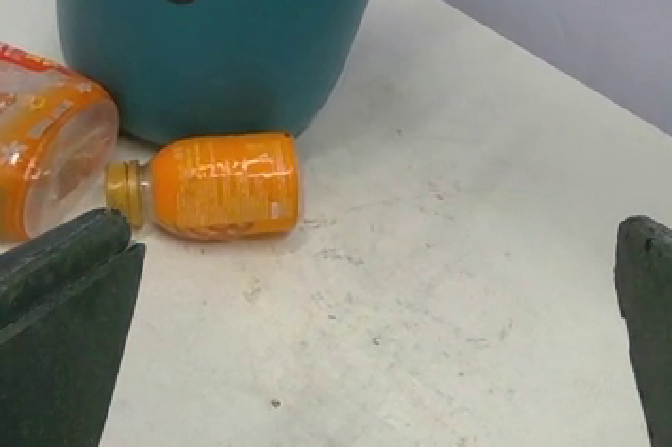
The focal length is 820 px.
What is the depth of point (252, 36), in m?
0.491
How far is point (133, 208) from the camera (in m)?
0.497
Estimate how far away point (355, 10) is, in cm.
54.1
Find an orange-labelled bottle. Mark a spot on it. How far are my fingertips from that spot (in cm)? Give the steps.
Where the fingertips would meet: pixel (371, 229), depth ≈ 14.9 cm
Orange-labelled bottle: pixel (212, 191), depth ≈ 49.4 cm
Ahead = object depth - fingertip depth = 49.4 - 14.9 = 34.5 cm
Right of the fingertips ≈ -10.8 cm
Down from the fingertips ≈ 1.6 cm
Straight-line distance = √(ahead² + right² + down²) = √(34.5² + (-10.8)² + 1.6²) = 36.2 cm
